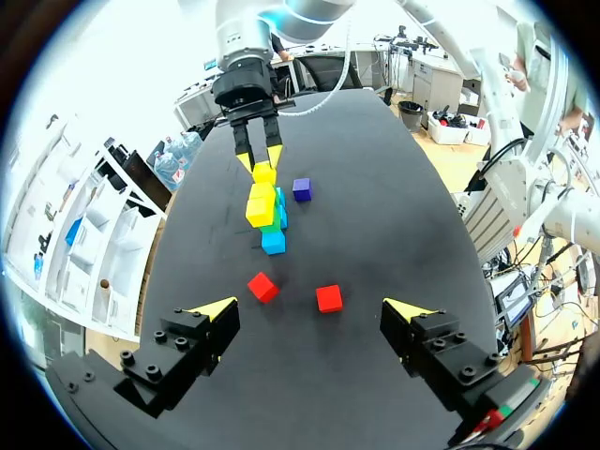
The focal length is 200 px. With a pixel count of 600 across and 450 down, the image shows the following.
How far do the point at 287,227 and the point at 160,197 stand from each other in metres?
2.003

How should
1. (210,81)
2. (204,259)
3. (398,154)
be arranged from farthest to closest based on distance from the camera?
(210,81) → (398,154) → (204,259)

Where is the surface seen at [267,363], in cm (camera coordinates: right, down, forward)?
(-5.9, 19.2, 23.2)

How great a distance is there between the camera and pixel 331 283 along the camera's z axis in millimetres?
283

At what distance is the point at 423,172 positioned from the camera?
14.38 inches

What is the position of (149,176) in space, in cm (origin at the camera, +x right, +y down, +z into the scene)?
(-160.8, -53.0, 145.6)

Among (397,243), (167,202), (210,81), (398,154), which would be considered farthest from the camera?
(210,81)

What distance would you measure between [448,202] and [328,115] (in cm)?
43.9

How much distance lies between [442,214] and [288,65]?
2409 millimetres

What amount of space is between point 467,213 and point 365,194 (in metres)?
0.502

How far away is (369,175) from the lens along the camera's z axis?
382mm

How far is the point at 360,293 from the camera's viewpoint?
266 millimetres

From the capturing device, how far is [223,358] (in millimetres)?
241

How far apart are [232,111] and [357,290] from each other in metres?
0.336

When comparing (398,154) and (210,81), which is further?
(210,81)

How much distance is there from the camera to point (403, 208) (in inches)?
12.88

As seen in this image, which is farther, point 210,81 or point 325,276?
point 210,81

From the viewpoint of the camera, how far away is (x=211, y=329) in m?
0.072

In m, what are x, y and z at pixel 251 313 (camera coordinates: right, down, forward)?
(-0.089, 0.131, 0.277)

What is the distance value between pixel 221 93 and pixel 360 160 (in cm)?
31.7

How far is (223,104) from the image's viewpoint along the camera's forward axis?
0.722ft

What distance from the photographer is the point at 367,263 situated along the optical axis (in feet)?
0.945

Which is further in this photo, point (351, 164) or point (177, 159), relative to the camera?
point (177, 159)
